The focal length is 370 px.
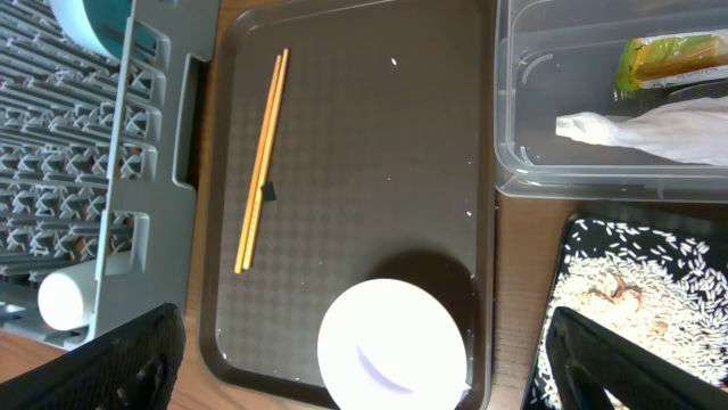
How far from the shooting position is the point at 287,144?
0.390m

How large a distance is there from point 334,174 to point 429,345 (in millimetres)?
179

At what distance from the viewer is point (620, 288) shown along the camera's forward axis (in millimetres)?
272

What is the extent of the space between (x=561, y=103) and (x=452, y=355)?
0.219m

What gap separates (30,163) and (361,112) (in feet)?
1.603

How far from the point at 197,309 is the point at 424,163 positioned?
0.289 m

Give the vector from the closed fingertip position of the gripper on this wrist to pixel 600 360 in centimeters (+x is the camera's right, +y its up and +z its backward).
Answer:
(4.9, 0.3, 2.0)

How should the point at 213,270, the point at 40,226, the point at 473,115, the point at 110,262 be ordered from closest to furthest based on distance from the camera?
the point at 473,115, the point at 110,262, the point at 213,270, the point at 40,226

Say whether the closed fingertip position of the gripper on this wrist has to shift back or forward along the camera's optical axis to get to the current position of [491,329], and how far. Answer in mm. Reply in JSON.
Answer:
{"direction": "forward", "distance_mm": 206}

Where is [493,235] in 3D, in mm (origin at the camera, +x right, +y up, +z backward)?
(110, -26, -307)

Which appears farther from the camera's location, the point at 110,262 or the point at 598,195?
the point at 110,262

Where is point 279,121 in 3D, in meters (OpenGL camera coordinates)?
(-0.087, 0.088, -0.396)

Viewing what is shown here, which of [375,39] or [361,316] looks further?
[375,39]

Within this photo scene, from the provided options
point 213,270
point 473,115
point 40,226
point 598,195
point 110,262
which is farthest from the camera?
point 40,226

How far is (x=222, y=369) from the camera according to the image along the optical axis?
1.275 ft

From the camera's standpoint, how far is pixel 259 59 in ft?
1.352

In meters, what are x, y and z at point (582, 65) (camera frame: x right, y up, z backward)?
(0.179, 0.111, -0.295)

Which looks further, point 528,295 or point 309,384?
point 309,384

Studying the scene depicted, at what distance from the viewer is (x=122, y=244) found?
37.7cm

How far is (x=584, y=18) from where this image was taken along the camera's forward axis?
0.979 ft

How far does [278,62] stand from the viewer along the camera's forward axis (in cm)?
40.0

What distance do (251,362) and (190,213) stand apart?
0.178 m

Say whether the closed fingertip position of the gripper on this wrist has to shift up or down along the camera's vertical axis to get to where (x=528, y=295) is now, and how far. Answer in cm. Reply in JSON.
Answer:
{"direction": "down", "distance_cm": 3.9}

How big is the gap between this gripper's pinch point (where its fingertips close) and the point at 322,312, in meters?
0.274

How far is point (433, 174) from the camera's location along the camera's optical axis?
1.089 ft

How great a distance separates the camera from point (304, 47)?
15.46 inches

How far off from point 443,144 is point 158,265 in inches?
12.50
